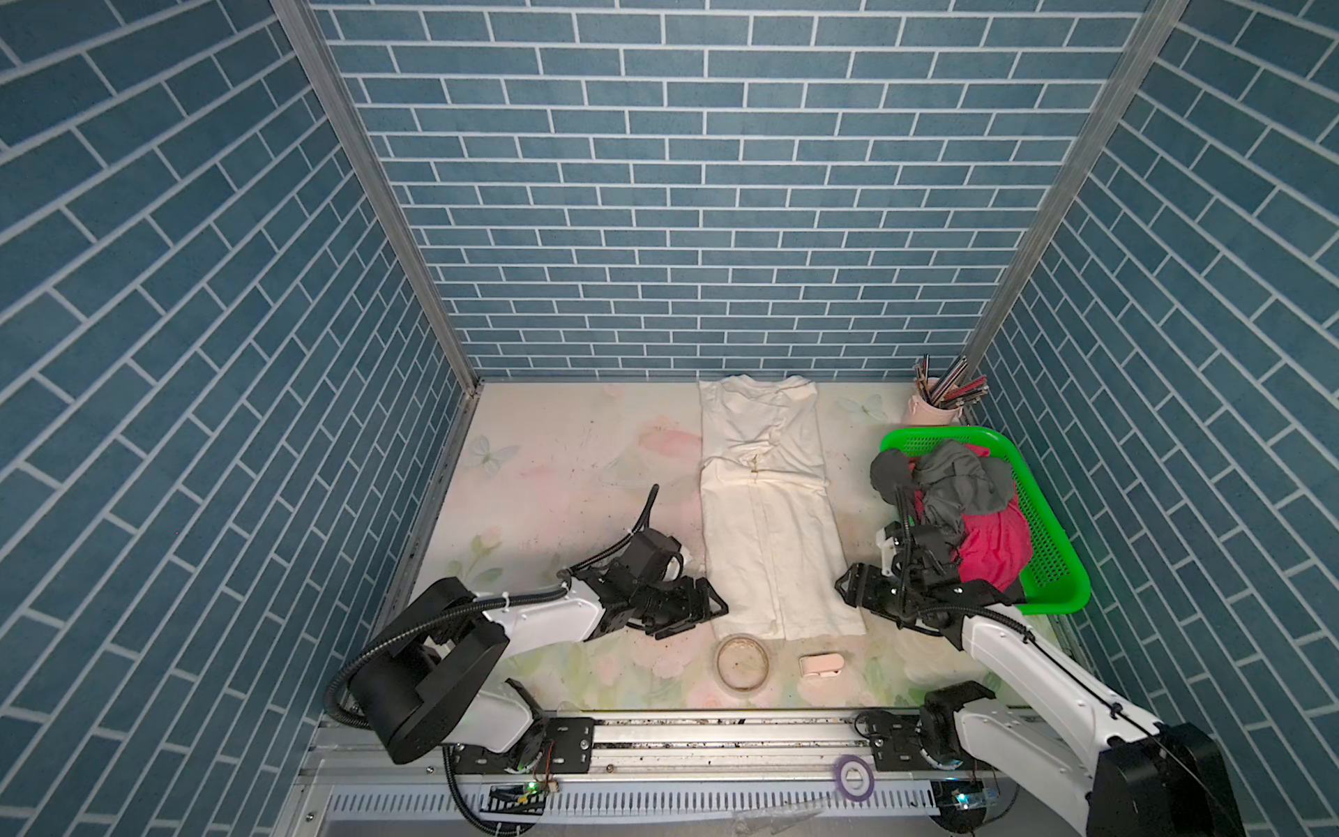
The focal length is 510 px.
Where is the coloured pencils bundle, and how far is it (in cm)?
(948, 388), 107.7 cm
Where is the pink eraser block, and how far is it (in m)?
(830, 665), 0.807 m
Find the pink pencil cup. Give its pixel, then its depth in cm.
(919, 411), 106.2 cm
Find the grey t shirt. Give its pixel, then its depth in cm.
(961, 480), 90.9 cm
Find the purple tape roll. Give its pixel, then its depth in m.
(844, 765), 0.729 m
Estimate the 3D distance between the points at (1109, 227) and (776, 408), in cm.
65.7
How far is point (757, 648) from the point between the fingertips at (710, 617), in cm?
8.9
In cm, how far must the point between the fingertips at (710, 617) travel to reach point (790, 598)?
14.9
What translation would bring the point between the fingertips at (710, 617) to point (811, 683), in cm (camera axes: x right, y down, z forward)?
15.8, 9.2, -3.5
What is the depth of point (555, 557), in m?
0.946
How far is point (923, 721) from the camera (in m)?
0.692
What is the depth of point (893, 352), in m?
1.221
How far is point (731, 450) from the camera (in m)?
1.076
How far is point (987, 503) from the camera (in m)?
0.889
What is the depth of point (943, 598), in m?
0.627
